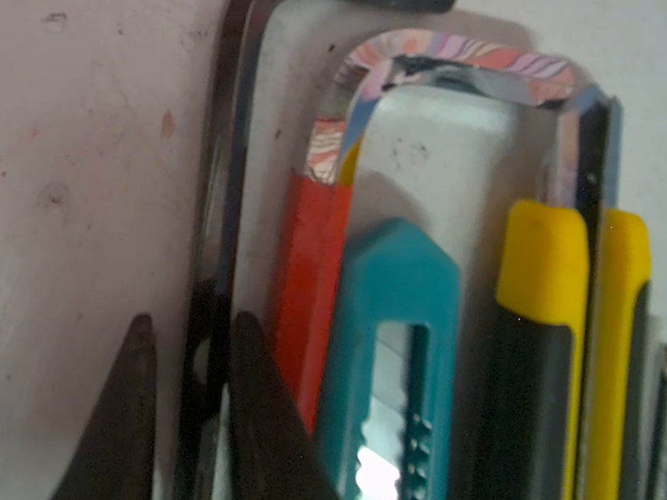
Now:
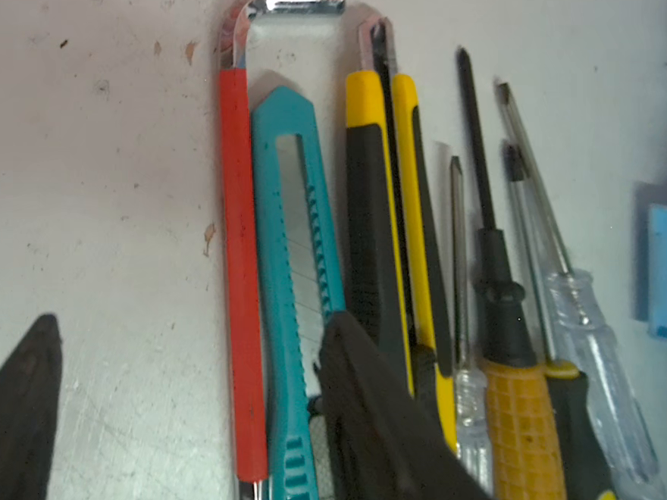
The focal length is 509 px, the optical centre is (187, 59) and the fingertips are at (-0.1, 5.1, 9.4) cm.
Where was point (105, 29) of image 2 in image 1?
[68, 84]
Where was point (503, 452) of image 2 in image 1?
out of view
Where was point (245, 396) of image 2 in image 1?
out of view
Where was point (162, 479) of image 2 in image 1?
out of view
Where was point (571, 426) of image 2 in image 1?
out of view
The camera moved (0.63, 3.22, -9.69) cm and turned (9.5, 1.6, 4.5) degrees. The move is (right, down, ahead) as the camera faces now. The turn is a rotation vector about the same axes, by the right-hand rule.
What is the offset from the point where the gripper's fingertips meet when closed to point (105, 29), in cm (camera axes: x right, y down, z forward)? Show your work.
Same point in image 1: (68, 84)
Lens distortion: small
Without the rotation = (68, 84) rotated by (-9.5, -1.6, -4.5) degrees = (56, 181)
Parallax in y = 181 - 29 = 152 px
Pixels from centre = 181 - 59 = 122 px
Depth = (focal length * move down - pixels from centre * move ahead) / parallax = (509 * 3.22 - 122 * (-9.69)) / 152 = (1638.98 - (-1182.18)) / 152 = 2821.16 / 152 = 18.6 cm
Right of the camera = (x - centre x) * depth / focal length = (105 - 187) * 18.6 / 509 = -3.0 cm
Down from the camera = (y - centre y) * depth / focal length = (29 - 59) * 18.6 / 509 = -1.1 cm
Offset = (right, down, depth) - fingertips = (-3.0, -1.1, 18.6) - (-0.1, 5.1, 9.4) = (-2.9, -6.2, 9.2) cm
Between the fingers? no
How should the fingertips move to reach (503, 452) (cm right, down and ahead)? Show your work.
Same point in image 1: out of view, so can't triangulate
Estimated depth: about 17.3 cm
Right of the camera: about 10.8 cm
Down from the camera: about 12.6 cm
Offset = (right, down, depth) - fingertips = (10.8, 12.6, 17.3) - (-0.1, 5.1, 9.4) = (10.9, 7.5, 7.9) cm
Between the fingers? no
